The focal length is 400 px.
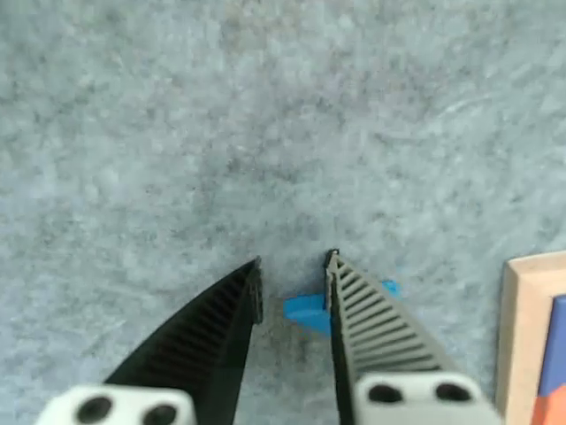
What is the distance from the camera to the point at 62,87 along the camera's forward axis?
0.312ft

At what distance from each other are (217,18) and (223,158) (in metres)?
0.033

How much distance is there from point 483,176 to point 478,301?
4.6 cm

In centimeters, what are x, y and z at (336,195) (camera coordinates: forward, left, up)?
(11.0, -1.5, 0.5)

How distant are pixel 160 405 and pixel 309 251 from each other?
6.1cm

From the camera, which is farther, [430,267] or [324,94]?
[430,267]

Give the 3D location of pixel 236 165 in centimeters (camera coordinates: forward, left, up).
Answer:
(10.5, 1.2, 1.3)

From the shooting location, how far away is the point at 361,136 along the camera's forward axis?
10.2 cm

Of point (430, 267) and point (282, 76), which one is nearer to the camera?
point (282, 76)

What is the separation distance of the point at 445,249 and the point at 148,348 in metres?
0.086

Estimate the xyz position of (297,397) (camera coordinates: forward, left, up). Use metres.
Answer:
(0.155, -0.006, -0.071)

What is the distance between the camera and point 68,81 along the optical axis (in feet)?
0.310

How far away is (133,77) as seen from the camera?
0.310 feet

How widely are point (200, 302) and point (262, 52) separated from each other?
0.064 meters

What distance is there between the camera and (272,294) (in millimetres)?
128

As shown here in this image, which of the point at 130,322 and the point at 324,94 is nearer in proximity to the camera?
the point at 324,94

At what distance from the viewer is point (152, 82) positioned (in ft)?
0.312

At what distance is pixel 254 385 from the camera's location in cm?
15.1

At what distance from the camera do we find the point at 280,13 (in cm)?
8.8

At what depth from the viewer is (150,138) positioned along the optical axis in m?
0.102

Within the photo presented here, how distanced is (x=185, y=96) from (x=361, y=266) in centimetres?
7.0
